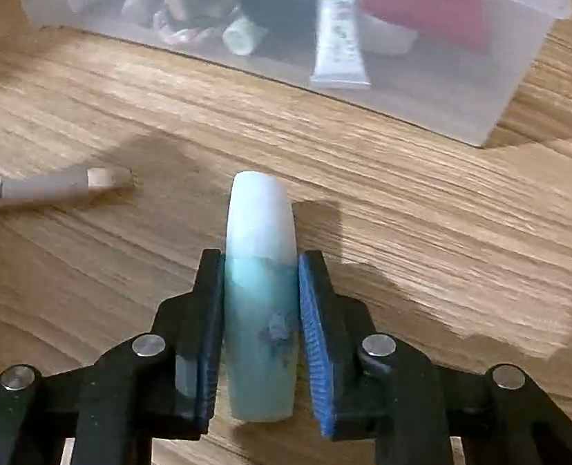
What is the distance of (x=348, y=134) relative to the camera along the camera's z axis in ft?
0.541

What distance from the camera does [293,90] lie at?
0.576 ft

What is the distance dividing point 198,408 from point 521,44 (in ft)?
0.438

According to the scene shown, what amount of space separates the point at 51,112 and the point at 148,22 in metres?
0.062

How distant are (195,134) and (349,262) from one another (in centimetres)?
7.9

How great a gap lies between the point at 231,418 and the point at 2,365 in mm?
79

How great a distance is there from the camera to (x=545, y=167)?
0.157 m

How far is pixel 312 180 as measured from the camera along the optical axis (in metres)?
0.154

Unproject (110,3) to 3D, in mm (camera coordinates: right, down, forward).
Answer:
(-83, -106, 168)

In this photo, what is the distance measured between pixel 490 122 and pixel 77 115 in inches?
6.87

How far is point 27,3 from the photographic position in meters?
0.183

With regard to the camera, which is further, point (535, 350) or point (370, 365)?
point (535, 350)

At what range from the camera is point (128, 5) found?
0.166 m

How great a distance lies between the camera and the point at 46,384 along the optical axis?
0.072 metres

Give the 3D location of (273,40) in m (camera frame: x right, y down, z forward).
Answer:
(-0.004, -0.075, 0.155)

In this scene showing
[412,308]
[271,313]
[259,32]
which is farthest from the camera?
[259,32]

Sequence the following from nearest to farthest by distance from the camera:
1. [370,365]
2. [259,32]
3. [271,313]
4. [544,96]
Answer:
[370,365]
[271,313]
[259,32]
[544,96]

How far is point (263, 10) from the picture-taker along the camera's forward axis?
14.3 cm

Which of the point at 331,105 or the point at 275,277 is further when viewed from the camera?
the point at 331,105

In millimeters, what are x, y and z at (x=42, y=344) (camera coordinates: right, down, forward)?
(-79, 40, 123)

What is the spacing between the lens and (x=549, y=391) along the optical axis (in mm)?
116

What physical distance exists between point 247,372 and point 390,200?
80 mm
